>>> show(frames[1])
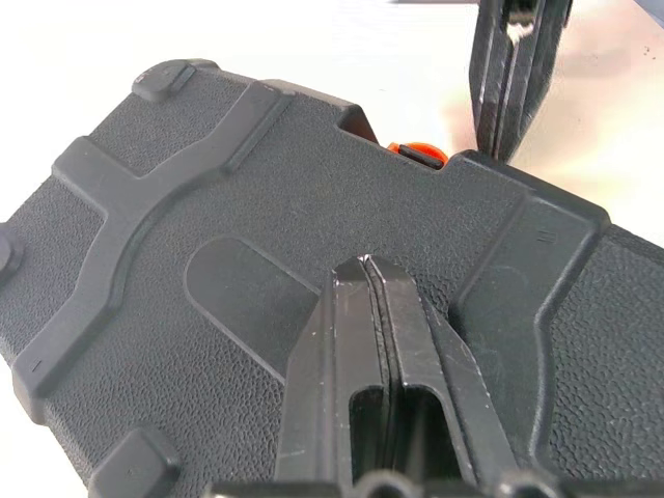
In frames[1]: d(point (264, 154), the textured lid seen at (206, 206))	27 millimetres
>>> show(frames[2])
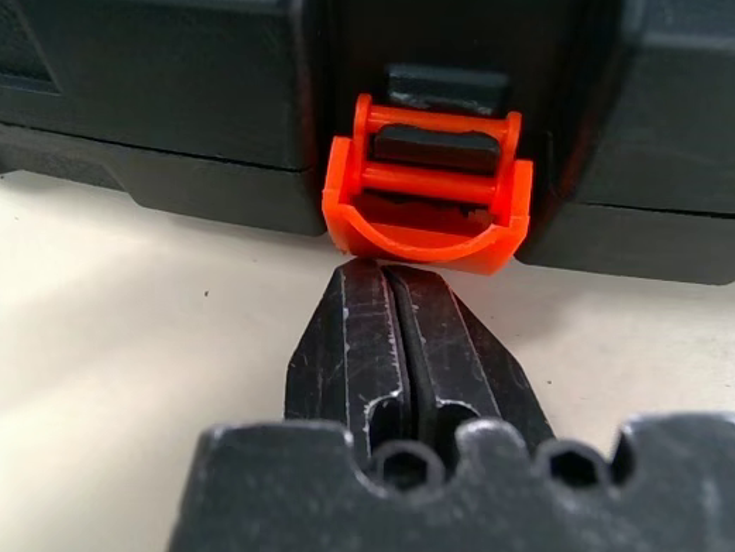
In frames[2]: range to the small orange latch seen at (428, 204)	81 millimetres
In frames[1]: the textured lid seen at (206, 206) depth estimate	141 millimetres
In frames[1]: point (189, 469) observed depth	108 millimetres
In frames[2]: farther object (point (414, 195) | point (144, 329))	point (144, 329)
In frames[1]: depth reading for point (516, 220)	109 millimetres
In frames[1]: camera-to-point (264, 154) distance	144 millimetres
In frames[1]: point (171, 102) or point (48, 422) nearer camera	point (48, 422)
